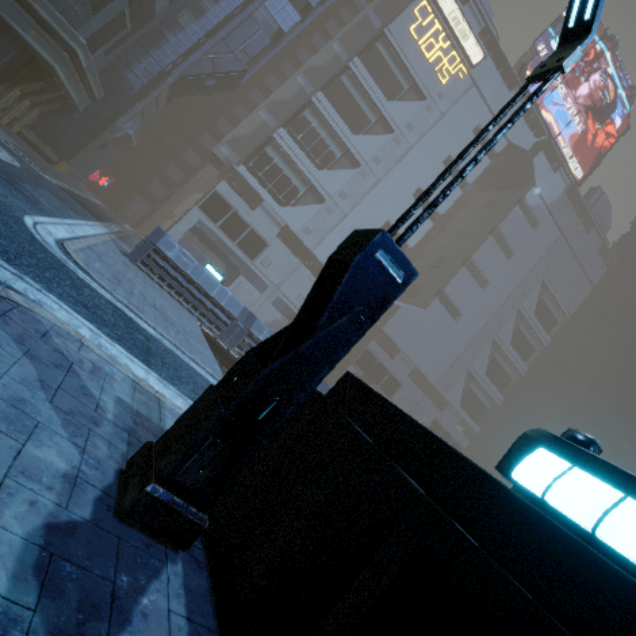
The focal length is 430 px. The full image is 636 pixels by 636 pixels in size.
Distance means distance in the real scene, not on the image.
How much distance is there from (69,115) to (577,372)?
2911 inches

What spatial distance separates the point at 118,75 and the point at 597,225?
234 feet

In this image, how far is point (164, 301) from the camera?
17.0 meters

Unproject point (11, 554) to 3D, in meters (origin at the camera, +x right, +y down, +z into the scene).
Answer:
(-1.58, 1.22, 2.39)

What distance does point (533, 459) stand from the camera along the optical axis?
8.06 feet

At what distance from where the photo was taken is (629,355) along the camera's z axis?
63677mm

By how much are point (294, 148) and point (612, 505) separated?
4887cm

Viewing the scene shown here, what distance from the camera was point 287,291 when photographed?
49.5 metres

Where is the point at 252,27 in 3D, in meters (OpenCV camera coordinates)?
(-5.80, -26.09, 38.47)

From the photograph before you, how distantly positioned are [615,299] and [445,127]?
42.8 m

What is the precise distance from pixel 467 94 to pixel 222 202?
33803 millimetres

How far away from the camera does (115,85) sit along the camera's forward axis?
33534 millimetres

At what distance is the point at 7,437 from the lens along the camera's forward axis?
10.3 ft

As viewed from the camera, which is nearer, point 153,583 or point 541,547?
point 541,547

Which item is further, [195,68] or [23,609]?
[195,68]

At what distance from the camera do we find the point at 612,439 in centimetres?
5542

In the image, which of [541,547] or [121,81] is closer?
[541,547]

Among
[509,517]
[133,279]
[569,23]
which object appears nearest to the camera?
[509,517]

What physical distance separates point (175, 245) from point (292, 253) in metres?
31.7

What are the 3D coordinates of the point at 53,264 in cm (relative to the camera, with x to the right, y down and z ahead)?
(-486, -101, 831)

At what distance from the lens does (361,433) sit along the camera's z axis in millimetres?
3487

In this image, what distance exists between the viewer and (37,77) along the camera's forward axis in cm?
2582

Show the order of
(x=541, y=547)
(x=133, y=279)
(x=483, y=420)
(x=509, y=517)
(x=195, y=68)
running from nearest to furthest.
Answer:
(x=541, y=547) < (x=509, y=517) < (x=133, y=279) < (x=195, y=68) < (x=483, y=420)
